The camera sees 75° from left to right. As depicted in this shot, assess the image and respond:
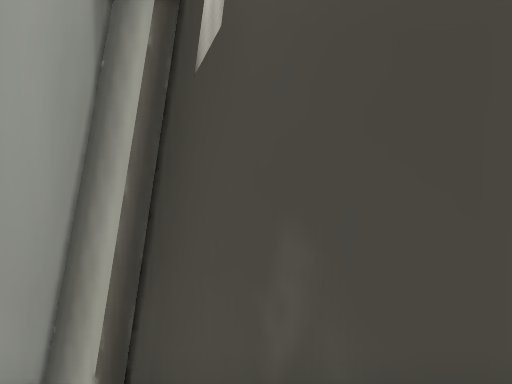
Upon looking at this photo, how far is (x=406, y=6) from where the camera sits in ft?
0.219

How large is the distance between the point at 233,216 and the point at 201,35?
0.220m

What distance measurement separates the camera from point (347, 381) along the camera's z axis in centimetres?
6.6

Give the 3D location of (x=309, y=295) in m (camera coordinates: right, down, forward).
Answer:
(0.013, 0.026, 0.083)

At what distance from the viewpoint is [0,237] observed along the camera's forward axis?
17.1 centimetres

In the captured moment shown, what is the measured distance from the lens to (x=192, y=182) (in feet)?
0.781

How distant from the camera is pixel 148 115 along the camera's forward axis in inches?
19.64

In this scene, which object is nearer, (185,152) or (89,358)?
(185,152)

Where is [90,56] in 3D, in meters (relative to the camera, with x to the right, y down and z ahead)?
(-0.190, -0.155, 0.379)

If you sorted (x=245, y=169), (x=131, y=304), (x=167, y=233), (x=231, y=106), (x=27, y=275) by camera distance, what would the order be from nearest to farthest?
(x=245, y=169) < (x=231, y=106) < (x=27, y=275) < (x=167, y=233) < (x=131, y=304)

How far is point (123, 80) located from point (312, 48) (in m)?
0.458

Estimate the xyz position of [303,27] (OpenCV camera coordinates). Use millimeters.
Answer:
(16, -54, 109)

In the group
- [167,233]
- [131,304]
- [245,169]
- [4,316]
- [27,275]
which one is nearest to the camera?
[245,169]

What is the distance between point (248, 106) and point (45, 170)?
0.185 meters

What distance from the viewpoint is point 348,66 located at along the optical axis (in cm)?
8.2

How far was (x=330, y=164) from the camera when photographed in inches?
3.27

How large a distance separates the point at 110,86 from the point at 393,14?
50.3cm

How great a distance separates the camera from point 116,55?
1.640 ft

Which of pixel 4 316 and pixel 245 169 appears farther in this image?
pixel 4 316

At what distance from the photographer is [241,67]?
0.550 ft

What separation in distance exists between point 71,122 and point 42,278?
0.150 meters

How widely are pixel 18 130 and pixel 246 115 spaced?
0.400ft

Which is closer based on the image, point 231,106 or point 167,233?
point 231,106
